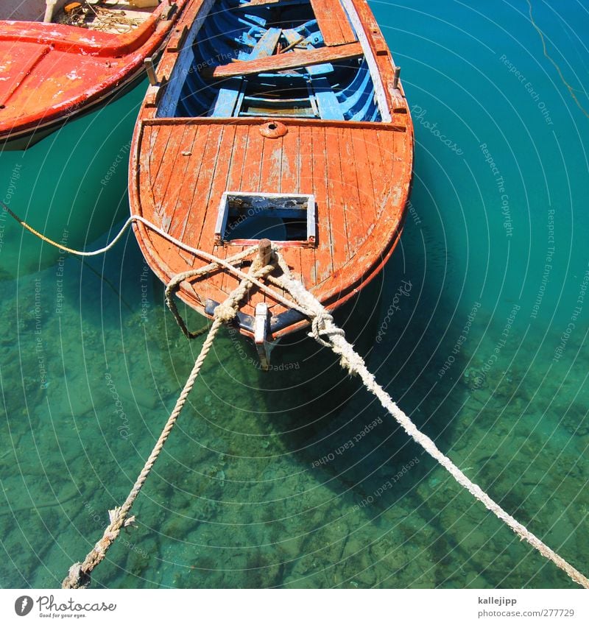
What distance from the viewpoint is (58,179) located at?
8430mm

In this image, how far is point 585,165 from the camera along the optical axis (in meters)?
9.27

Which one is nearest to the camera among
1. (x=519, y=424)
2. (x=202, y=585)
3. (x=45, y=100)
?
(x=202, y=585)

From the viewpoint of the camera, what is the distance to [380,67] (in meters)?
7.19

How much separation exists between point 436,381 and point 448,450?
988 millimetres

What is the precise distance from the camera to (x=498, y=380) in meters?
6.70

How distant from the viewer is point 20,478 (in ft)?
19.1

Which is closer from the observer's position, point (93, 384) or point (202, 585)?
point (202, 585)

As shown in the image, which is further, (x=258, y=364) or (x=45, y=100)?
(x=45, y=100)

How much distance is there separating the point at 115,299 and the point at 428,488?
5342 millimetres

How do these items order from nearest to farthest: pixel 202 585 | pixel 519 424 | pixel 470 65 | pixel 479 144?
pixel 202 585 < pixel 519 424 < pixel 479 144 < pixel 470 65

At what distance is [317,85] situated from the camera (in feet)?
27.9

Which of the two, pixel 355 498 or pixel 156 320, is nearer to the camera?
pixel 355 498

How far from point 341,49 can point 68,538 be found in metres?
8.44

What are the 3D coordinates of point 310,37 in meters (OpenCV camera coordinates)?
(0.33, -5.67, 9.53)

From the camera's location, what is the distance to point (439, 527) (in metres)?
5.59

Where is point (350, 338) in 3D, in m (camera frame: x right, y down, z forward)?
(0.81, 0.37, 6.65)

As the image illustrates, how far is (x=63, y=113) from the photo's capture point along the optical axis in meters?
7.48

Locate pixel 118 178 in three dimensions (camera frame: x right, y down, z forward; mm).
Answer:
(-3271, -2486, 8562)

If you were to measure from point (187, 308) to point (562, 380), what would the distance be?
5606mm

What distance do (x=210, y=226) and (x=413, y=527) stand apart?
14.1 feet

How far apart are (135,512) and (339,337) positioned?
3561 millimetres

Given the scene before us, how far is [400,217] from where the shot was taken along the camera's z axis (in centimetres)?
524
